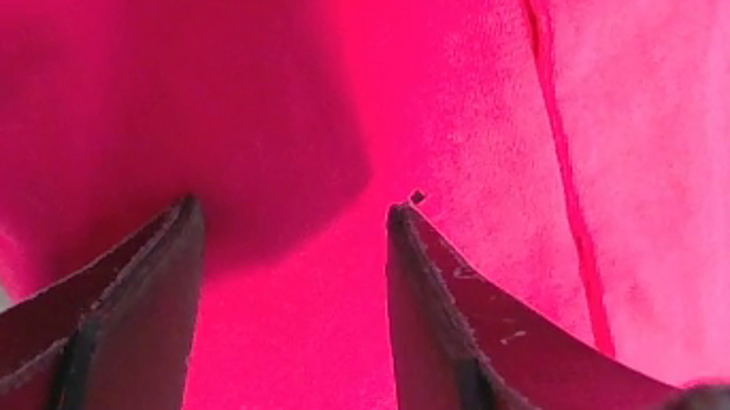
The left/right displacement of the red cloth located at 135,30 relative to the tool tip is 25 millimetres left.
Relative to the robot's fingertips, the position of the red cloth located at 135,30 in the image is higher.
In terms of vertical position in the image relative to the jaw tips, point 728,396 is further down.
